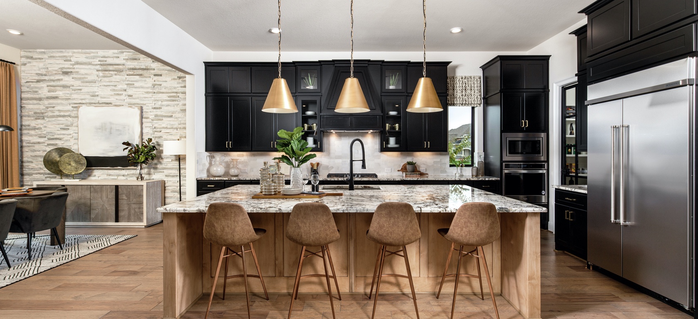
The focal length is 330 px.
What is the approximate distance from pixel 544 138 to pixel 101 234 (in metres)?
6.88

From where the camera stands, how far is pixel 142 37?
12.6ft

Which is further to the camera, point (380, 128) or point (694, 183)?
point (380, 128)

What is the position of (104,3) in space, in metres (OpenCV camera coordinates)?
(-2.39, -1.52, 3.24)

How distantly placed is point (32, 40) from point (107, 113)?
145 centimetres

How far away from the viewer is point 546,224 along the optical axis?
17.2 feet

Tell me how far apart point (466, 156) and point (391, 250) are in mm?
3559

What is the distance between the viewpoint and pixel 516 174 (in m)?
5.13

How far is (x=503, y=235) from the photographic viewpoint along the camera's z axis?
9.10ft

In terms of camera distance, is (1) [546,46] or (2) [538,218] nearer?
(2) [538,218]

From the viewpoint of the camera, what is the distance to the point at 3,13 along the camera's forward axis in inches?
165

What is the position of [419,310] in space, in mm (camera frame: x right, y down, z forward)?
(539, 1161, 2557)

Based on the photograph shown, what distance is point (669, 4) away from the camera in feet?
8.30

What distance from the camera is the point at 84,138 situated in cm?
589

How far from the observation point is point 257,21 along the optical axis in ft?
14.7

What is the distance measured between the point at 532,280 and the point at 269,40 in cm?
467

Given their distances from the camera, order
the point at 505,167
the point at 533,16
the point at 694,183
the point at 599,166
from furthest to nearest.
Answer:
the point at 505,167
the point at 533,16
the point at 599,166
the point at 694,183

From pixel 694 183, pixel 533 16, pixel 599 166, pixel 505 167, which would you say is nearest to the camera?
pixel 694 183

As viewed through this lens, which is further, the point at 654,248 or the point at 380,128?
the point at 380,128

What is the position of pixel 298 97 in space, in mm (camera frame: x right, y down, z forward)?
(-827, -1016, 5488)

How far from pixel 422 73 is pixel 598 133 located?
281 cm

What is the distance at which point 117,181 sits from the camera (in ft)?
17.9

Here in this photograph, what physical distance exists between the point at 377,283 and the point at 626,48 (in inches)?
117
